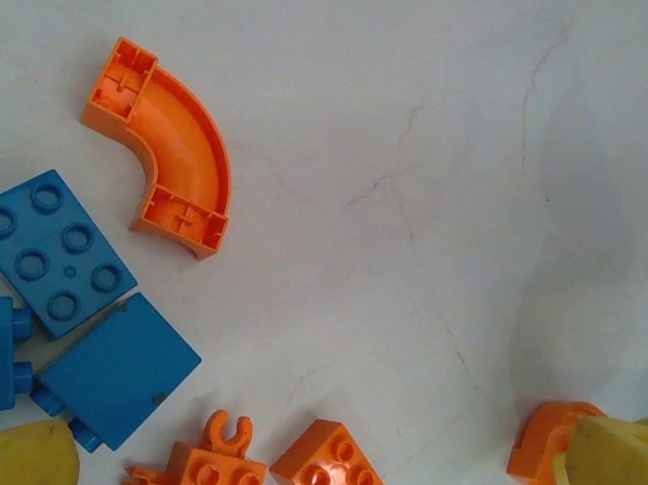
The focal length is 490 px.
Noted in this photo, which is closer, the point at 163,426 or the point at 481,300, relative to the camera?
the point at 163,426

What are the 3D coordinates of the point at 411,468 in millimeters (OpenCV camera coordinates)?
(44, 113, 242)

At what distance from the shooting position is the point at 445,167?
0.30 meters

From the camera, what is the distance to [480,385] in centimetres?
28.1

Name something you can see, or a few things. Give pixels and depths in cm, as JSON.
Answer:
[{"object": "blue studded brick", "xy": [47, 252], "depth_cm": 15.6}, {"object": "orange brick", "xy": [335, 481], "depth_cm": 19.6}]

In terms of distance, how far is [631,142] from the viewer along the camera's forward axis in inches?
17.75

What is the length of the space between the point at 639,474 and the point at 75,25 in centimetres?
22.5

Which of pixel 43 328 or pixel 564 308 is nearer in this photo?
pixel 43 328

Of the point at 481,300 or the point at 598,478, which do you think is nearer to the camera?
the point at 598,478

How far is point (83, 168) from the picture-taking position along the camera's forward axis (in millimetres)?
185

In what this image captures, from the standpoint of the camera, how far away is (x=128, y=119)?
0.591 feet

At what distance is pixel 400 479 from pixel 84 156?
0.668 feet

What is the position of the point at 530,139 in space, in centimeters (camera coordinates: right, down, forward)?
(14.9, -7.4, 36.0)

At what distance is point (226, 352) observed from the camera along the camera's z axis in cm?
20.2

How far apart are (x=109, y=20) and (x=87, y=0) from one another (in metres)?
0.01

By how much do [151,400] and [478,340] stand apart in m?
0.20

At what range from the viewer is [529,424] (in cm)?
29.5

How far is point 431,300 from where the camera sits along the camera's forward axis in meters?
0.27
